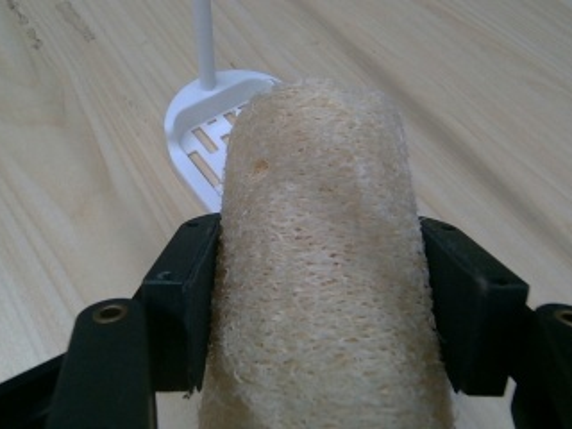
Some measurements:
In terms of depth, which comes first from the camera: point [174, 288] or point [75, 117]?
Point [174, 288]
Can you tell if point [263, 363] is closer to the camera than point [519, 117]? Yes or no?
Yes
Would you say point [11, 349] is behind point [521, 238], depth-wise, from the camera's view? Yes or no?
No
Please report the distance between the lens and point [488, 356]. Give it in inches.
Around 2.7 in
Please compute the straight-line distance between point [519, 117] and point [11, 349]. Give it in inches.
Around 10.5 in
